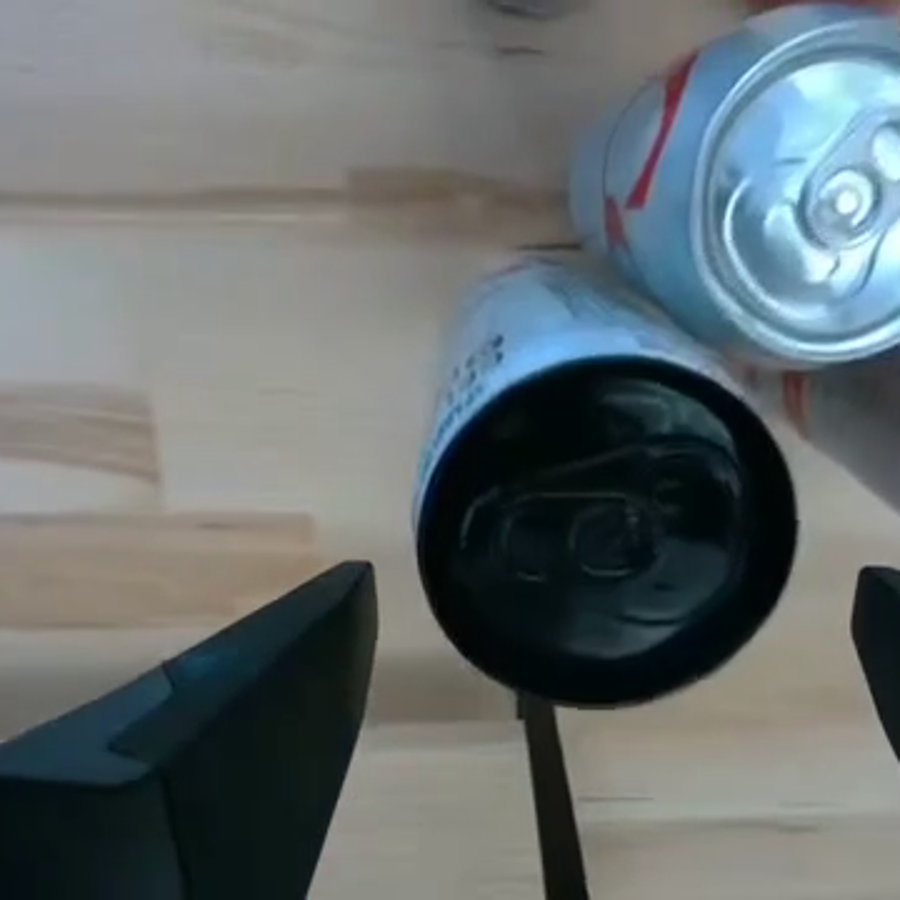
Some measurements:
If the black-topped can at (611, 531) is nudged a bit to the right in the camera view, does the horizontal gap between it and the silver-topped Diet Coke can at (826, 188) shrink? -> yes
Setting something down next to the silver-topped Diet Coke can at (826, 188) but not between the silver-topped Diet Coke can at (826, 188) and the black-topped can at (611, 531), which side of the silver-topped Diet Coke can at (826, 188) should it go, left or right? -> right
